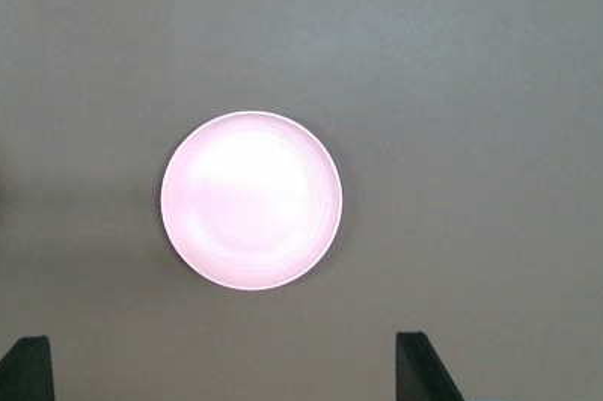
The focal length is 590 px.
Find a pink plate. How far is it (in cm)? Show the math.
Position in the image: (250, 183)
Endpoints: (162, 201), (341, 201)
Size in the image = 341 - 162 = 179 px
Physical size: about 19.6 cm
Distance from the camera = focal length * physical size / size in the image = 590 * 19.6 / 179 = 64.6 cm
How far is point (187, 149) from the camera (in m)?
0.636
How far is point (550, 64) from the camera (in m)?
0.652
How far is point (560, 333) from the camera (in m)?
0.671
